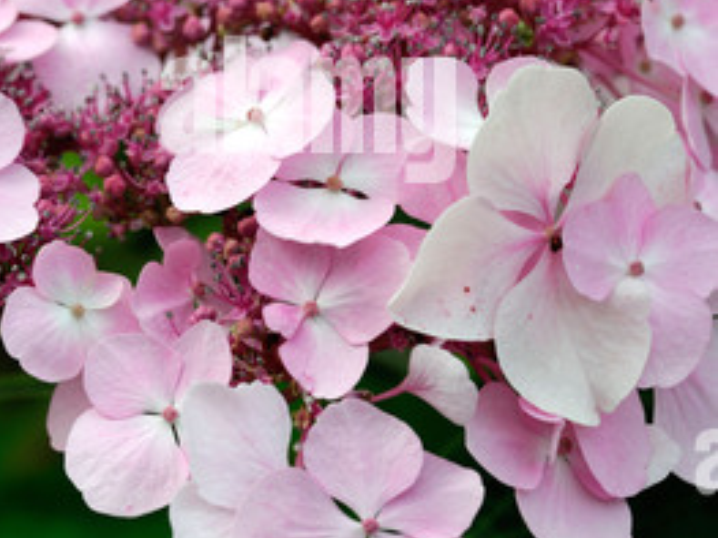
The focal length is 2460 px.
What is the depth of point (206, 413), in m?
0.285
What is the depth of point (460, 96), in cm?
29.9
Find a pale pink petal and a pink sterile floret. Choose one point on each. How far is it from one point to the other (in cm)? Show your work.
Pale pink petal: pixel (569, 345), depth ≈ 29.0 cm
Pink sterile floret: pixel (525, 241), depth ≈ 29.1 cm
Difference across the image ≈ 1.3 cm
Depth difference = 29.1 - 29.0 = 0.1 cm
Distance = √(difference across the image² + depth difference²) = √(1.3² + 0.1²) = 1.3 cm
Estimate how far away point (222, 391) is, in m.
0.286
